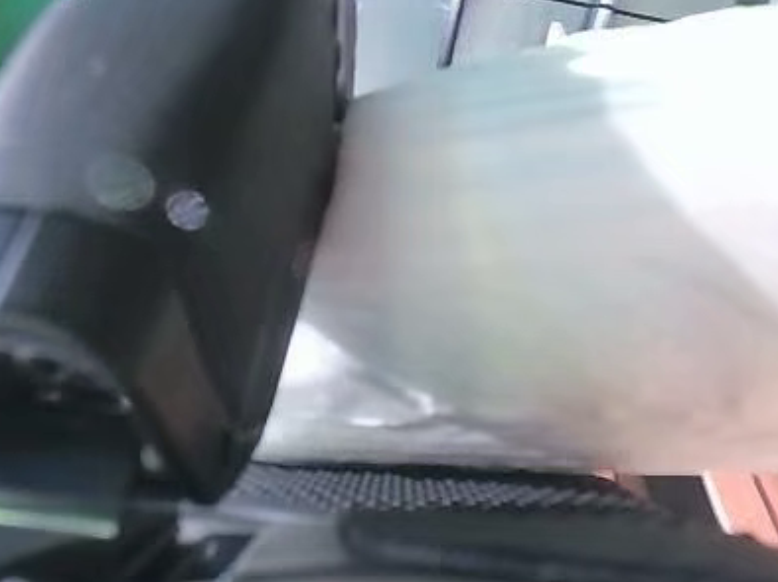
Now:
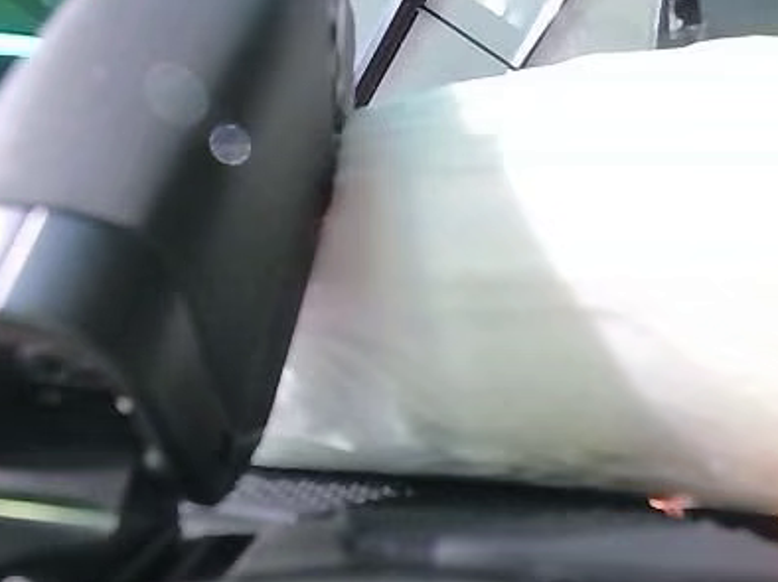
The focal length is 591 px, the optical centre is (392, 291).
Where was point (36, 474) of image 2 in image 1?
moved
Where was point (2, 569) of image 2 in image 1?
on the gripper
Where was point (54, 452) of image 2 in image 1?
on the gripper
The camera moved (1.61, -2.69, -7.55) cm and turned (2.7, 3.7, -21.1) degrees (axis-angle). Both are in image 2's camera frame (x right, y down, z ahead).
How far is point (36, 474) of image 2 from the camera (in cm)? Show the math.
Match in image 1: it moved, so can't triangulate
Estimated depth ≈ 5.1 cm
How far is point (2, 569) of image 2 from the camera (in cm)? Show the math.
Match in image 1: it moves with the camera, so can't triangulate
Estimated depth ≈ 4.9 cm
